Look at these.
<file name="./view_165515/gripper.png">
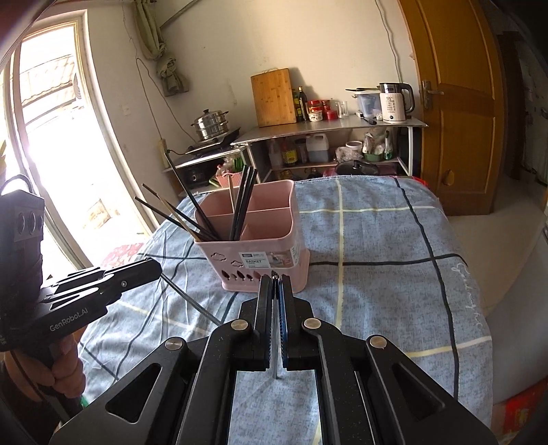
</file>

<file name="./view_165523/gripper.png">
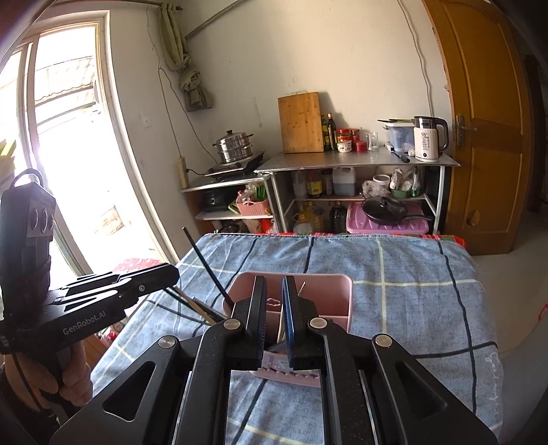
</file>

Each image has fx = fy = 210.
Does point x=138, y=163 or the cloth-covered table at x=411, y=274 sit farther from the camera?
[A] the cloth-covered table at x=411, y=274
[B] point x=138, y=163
[B] point x=138, y=163
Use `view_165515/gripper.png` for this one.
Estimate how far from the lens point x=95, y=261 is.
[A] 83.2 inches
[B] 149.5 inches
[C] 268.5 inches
[A] 83.2 inches
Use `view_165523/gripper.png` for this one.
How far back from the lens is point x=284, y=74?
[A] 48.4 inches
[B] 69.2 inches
[A] 48.4 inches
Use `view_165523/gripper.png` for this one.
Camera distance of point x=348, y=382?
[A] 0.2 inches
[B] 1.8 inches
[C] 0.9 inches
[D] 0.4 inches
[B] 1.8 inches
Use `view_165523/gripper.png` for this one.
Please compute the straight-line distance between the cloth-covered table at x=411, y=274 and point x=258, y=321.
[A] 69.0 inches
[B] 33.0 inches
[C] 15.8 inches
[C] 15.8 inches
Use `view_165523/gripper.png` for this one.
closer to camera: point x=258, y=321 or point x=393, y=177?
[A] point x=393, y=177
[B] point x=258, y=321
[B] point x=258, y=321
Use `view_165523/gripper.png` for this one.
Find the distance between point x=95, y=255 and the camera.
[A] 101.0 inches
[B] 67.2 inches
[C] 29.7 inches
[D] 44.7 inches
[A] 101.0 inches
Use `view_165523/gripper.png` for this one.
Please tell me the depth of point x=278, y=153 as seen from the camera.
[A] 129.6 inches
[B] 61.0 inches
[B] 61.0 inches
